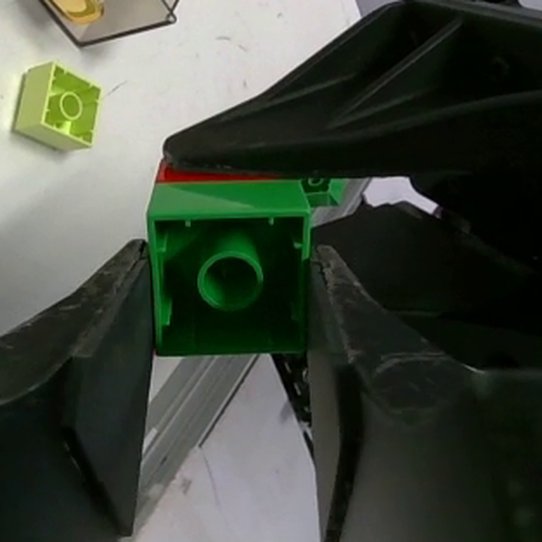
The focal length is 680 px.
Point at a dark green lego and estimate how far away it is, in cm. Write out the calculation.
Position in the image: (229, 241)
Endpoints: (228, 183), (231, 354)
Apparent span = √((231 - 228)² + (354 - 183)²) = 171 px
Physical span ≈ 3.6 cm
Distance from the camera = focal length · physical span / apparent span = 680 · 3.6 / 171 = 14.3 cm
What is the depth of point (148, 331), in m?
0.13
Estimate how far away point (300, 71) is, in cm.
17.4
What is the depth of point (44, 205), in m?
0.33
